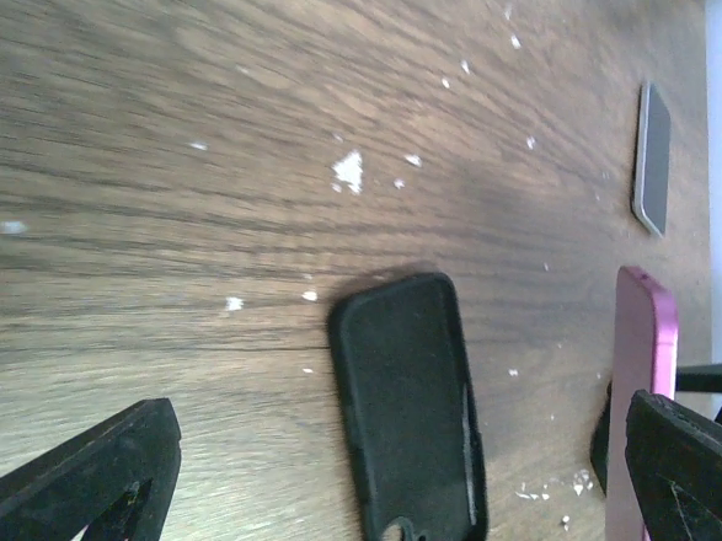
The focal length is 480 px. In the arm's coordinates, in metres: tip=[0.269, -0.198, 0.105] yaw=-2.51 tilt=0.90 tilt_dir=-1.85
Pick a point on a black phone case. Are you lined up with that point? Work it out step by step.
Black phone case: pixel (397, 343)
Spot straight below the gripper: (198, 367)
Gap right in the image ≈ 0.090 m
Gap up in the image ≈ 0.000 m
Image right, in the arm's axes = (cos(yaw), sin(yaw)) = (cos(-2.51), sin(-2.51)) = (-0.807, -0.590)
Image up, in the arm's axes = (-sin(yaw), cos(yaw)) = (0.590, -0.807)
Move = gap right · image right + gap up · image up = 0.090 · (-0.807, -0.590) + 0.000 · (0.590, -0.807) = (-0.073, -0.053) m
Target = tip + move = (0.269, -0.198) + (-0.073, -0.053) = (0.196, -0.251) m
Distance to move = √((-0.073)² + (-0.053)²) = 0.090 m
Lined up (within 0.02 m)? 0.090 ≥ 0.02, so no
